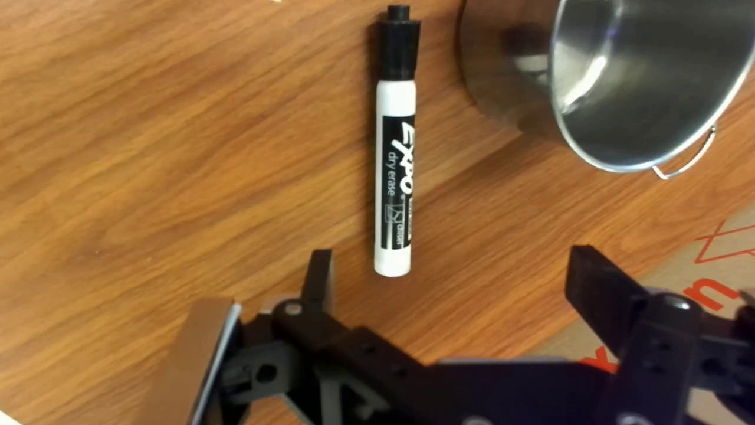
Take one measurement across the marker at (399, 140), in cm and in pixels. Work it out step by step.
Real size ≈ 1.6 cm
Edges: (376, 140), (414, 141)
Size in pixels = sqrt((414 - 376)^2 + (141 - 140)^2) = 38 px
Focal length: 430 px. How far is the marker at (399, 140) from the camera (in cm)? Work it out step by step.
Distance = focal length * real size / size in pixels = 430 * 1.6 / 38 = 18.1 cm
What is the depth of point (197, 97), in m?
0.166
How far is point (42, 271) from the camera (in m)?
0.172
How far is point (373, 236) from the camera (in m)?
0.219
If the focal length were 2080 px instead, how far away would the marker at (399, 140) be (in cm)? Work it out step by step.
Distance = focal length * real size / size in pixels = 2080 * 1.6 / 38 = 87.6 cm
